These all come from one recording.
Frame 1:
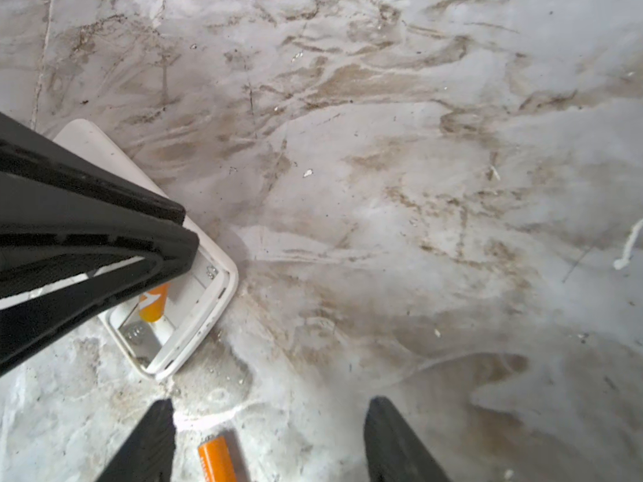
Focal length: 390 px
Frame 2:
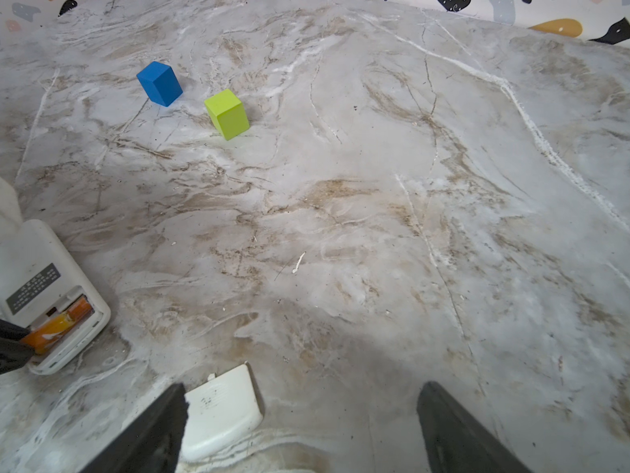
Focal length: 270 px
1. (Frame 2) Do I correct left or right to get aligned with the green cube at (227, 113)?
That's left.
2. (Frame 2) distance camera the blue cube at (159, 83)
Around 309 mm.
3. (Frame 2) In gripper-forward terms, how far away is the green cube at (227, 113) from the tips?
Roughly 232 mm.
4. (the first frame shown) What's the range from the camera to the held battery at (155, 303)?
Close to 162 mm.
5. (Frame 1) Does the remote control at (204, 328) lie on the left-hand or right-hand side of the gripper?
For the remote control at (204, 328), it's left.
